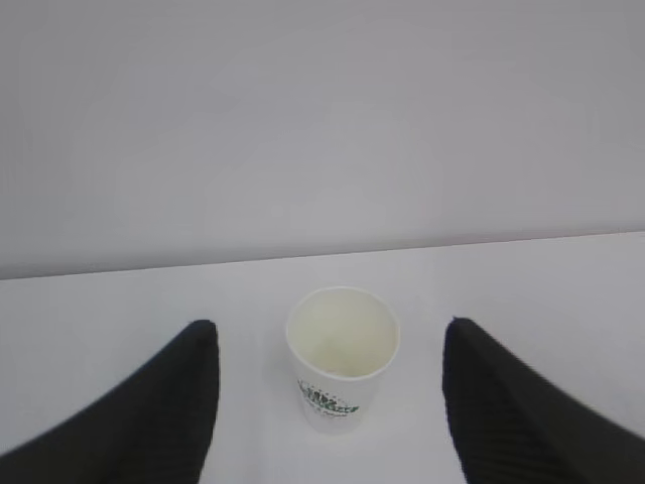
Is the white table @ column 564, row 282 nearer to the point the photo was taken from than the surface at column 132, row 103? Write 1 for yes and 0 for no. 0
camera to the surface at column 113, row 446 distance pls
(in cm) 7.0
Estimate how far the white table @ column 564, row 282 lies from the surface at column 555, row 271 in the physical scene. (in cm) 1.8
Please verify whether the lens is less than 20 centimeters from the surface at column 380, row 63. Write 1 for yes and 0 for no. 0
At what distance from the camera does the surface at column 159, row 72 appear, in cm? 44.2
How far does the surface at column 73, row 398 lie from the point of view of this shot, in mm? 460
